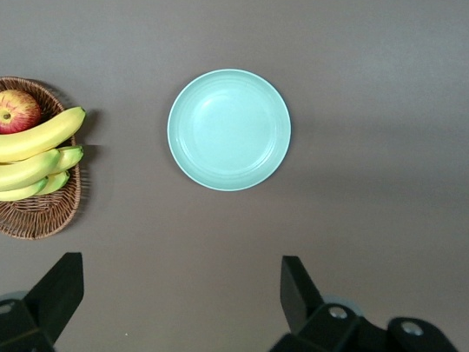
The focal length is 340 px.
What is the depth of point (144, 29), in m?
0.545
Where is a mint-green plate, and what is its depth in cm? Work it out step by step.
Position in the image: (229, 119)
Endpoints: (168, 129), (290, 129)
Size in the image = 290 - 168 = 122 px
Actual size ≈ 19.8 cm
Distance = focal length · actual size / size in the image = 340 · 19.8 / 122 = 55.2 cm
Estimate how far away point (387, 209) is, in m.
0.579
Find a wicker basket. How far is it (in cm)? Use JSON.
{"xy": [38, 216], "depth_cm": 60.0}
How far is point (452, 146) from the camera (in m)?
0.556
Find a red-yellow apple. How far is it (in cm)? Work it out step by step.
Position in the image: (13, 112)
Endpoints: (5, 91), (19, 130)
Size in the image = √((19 - 5)² + (130 - 91)²) = 41 px
Actual size ≈ 6.3 cm
Distance = focal length · actual size / size in the image = 340 · 6.3 / 41 = 52.2 cm
